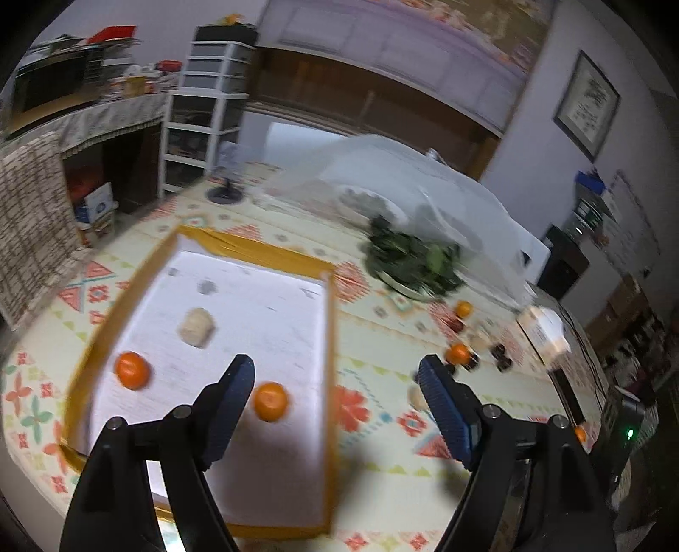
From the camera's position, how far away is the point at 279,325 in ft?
0.981

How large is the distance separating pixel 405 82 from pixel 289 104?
0.707m

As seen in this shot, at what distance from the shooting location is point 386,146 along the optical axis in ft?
1.744

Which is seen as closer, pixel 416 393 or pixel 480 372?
pixel 416 393

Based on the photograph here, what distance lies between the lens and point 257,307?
1.002ft

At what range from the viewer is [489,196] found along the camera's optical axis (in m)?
0.539

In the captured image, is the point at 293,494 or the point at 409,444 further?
the point at 409,444

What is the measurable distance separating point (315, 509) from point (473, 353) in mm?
307

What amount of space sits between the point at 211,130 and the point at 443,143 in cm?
131.5

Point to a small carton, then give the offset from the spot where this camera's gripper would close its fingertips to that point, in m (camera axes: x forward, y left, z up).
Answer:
[545,329], offset (0.312, -0.469, -0.059)

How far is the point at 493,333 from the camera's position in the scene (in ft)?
1.470

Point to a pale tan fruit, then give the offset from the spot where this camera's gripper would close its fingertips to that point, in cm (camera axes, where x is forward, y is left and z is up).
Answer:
(195, 327), offset (9.7, 13.9, -0.4)

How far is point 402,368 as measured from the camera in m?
0.316

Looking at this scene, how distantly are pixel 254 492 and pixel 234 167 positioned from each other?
49.8 centimetres

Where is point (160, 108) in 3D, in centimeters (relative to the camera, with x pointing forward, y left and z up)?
(93.0, 97.5, 98.8)

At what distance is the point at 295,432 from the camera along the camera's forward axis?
213mm

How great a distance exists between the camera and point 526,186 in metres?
1.228

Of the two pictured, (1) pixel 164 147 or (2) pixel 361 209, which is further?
(1) pixel 164 147

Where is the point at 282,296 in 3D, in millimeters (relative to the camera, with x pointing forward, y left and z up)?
(334, 71, -10)

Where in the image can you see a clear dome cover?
(425, 183)
